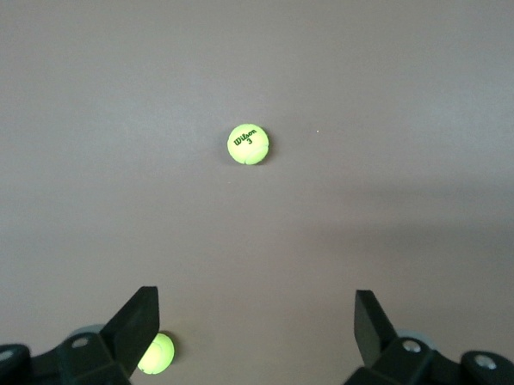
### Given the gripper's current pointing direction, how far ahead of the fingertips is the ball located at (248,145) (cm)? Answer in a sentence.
To be level with the ball located at (248,145), the gripper must still advance 38 cm.

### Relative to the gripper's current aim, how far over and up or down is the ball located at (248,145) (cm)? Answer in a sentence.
Pointing the fingers straight at the ball located at (248,145) calls for a shift of 4 cm left and 9 cm up.

